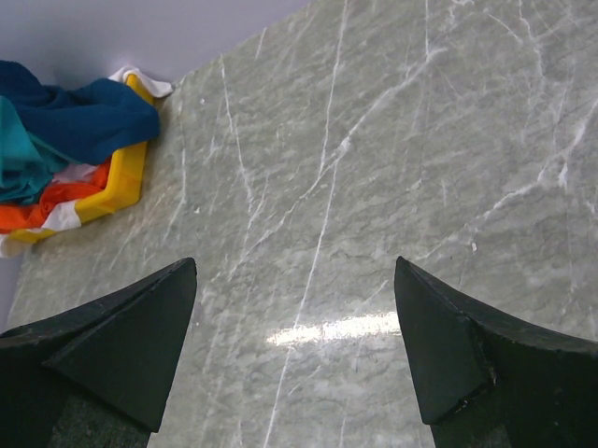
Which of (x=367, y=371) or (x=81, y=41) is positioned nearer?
(x=367, y=371)

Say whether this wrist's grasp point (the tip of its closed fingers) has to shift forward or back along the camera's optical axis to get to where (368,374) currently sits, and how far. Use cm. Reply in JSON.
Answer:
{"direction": "forward", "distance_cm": 18.3}

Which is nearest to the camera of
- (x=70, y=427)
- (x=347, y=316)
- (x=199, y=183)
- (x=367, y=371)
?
(x=70, y=427)

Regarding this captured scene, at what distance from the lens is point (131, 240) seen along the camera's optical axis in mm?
581

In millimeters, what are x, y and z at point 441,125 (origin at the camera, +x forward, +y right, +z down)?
(375, 138, -99)

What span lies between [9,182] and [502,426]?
26.69 inches

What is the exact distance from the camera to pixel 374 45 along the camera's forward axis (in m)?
0.455

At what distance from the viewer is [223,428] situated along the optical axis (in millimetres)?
389

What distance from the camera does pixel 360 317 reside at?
0.353m

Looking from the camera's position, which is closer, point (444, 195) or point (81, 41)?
point (444, 195)

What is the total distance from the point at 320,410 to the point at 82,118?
0.546 meters

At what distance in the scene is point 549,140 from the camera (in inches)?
12.51

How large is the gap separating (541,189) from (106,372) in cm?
33.9

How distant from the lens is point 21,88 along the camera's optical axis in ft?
1.877

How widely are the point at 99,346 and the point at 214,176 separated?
46.4 cm

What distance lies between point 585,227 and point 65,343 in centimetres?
34.2

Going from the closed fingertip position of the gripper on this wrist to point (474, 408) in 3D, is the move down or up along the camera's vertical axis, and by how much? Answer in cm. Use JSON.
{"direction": "down", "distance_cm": 2.2}

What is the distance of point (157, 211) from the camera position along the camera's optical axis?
1.868 ft

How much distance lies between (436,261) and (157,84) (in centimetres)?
57.6

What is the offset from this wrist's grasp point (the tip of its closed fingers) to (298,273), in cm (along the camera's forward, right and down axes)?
(25.5, -0.4, 3.8)

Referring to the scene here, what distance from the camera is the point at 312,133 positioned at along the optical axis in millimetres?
459

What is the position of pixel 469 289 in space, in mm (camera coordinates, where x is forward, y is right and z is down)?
(313, 139, 58)

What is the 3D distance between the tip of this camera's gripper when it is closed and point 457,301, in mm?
69

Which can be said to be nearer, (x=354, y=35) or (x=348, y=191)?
(x=348, y=191)

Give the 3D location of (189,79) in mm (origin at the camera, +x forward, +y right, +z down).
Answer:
(647, -209, -253)

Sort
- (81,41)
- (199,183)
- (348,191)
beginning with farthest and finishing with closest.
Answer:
(81,41) → (199,183) → (348,191)

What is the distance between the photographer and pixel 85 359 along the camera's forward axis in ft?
0.251
